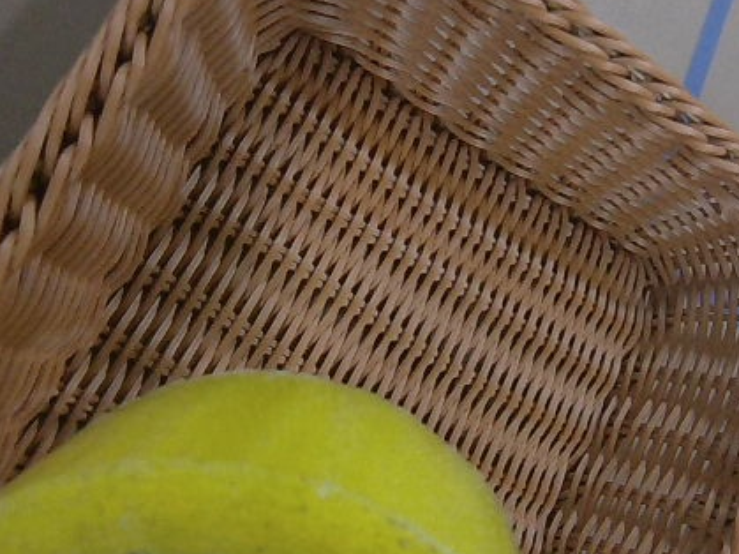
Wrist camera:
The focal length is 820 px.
Input: Measure the spot at pixel column 179, row 341 to the tape at column 228, row 480, straight line.
Output: Approx. 15.6 cm
Input: So how far away from us is the tape at column 228, row 480 in this picture?
Output: Approx. 10.7 cm
Input: What is the depth value of the spot at pixel column 373, row 431?
Output: Approx. 12.9 cm
Input: Tell me if the spot at pixel column 48, row 304 is nearer to the camera than 10 cm. Answer yes or no.
Output: No
Input: What distance is the spot at pixel column 281, row 385 from the camera at?
Output: Approx. 13.8 cm
